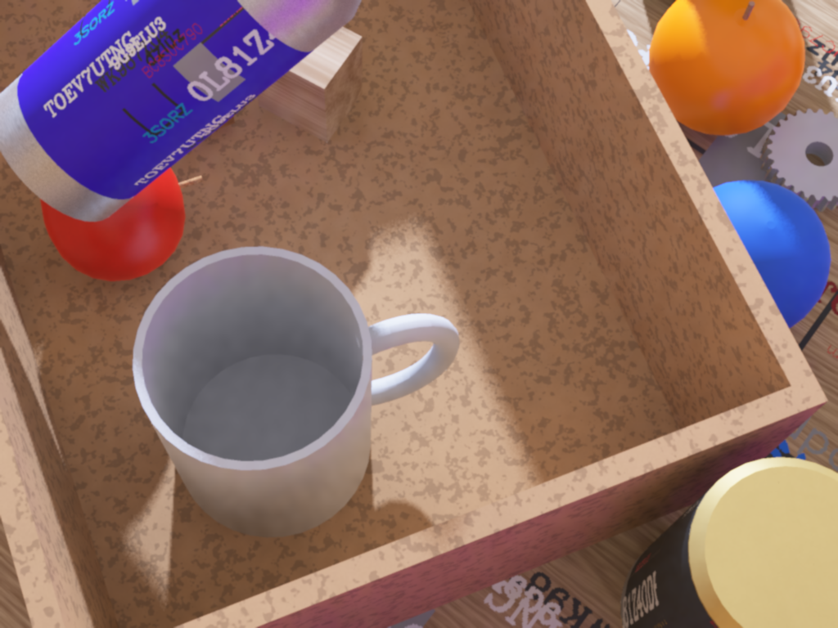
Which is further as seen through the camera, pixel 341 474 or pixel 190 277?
pixel 341 474

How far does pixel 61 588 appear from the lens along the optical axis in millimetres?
394

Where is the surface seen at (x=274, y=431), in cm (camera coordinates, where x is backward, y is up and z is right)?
(-51.7, -4.8, -6.0)

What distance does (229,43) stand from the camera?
16.23 inches

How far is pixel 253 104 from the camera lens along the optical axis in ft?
1.902

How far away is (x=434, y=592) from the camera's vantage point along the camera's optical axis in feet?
1.506

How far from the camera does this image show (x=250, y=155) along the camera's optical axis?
569 mm

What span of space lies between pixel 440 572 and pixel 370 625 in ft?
0.206

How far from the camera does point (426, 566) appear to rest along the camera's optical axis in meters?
0.398

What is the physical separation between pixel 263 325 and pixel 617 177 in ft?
0.500

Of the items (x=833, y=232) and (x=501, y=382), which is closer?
(x=501, y=382)

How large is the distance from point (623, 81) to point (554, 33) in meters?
0.061

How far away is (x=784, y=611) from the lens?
0.384 metres

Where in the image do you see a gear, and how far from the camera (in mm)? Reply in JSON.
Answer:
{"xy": [794, 160], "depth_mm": 570}

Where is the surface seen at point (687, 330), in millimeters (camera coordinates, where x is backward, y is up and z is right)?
(-484, -6, 103)

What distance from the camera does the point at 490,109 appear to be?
1.915 feet

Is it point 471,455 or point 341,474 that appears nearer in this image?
point 341,474

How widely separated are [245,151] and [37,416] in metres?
0.162
